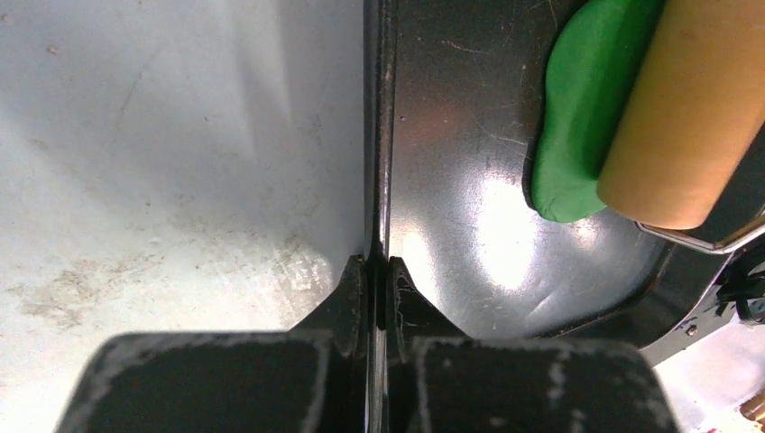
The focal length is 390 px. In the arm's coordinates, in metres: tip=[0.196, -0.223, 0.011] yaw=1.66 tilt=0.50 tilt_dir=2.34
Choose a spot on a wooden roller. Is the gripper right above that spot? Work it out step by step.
Wooden roller: pixel (694, 112)
Where the gripper would land: (373, 255)
Gap right in the image ≈ 0.095 m
Gap up in the image ≈ 0.058 m
Image right, in the arm's axes = (cos(yaw), sin(yaw)) = (cos(1.66), sin(1.66)) = (-0.089, 0.996)
Image up, in the arm's axes = (-sin(yaw), cos(yaw)) = (-0.996, -0.089)
Move = gap right × image right + gap up × image up = 0.095 × (-0.089, 0.996) + 0.058 × (-0.996, -0.089) = (-0.066, 0.089) m
Target = tip + move = (0.196, -0.223) + (-0.066, 0.089) = (0.130, -0.134) m
Length of the move = √((-0.066)² + 0.089²) = 0.111 m
Lined up (within 0.02 m)? 0.111 ≥ 0.02, so no
